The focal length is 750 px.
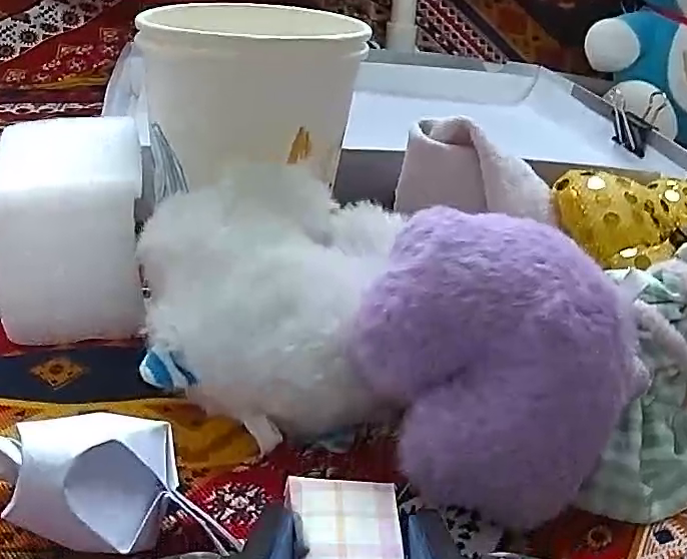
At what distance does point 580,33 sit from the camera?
23.79 inches

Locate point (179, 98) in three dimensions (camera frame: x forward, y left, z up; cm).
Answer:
(21.6, 4.9, 5.4)

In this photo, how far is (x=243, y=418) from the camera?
19.2 centimetres

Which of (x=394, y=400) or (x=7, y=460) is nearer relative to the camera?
(x=7, y=460)

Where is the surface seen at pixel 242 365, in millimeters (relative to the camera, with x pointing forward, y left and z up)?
(185, 25, -21)

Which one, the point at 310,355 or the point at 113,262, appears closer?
the point at 310,355

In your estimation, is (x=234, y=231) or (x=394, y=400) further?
(x=234, y=231)

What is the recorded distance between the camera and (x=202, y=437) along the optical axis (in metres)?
0.194

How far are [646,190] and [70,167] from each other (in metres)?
0.205

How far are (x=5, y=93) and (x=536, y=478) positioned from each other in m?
0.449

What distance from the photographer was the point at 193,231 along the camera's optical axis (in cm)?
19.6

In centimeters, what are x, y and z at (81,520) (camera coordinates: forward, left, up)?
(13.5, 5.2, -4.6)

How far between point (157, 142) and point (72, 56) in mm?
365

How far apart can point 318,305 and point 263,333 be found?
1.6cm

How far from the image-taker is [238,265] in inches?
7.53

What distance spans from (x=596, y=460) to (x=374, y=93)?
0.377m

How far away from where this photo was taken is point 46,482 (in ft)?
0.440

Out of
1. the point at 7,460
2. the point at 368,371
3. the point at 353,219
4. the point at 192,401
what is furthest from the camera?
the point at 353,219

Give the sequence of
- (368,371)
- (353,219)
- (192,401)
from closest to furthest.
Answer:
(368,371) → (192,401) → (353,219)

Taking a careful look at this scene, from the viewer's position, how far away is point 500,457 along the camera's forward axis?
167mm

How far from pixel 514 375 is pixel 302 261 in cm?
6.3

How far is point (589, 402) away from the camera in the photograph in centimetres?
17.0

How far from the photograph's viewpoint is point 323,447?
0.195 m
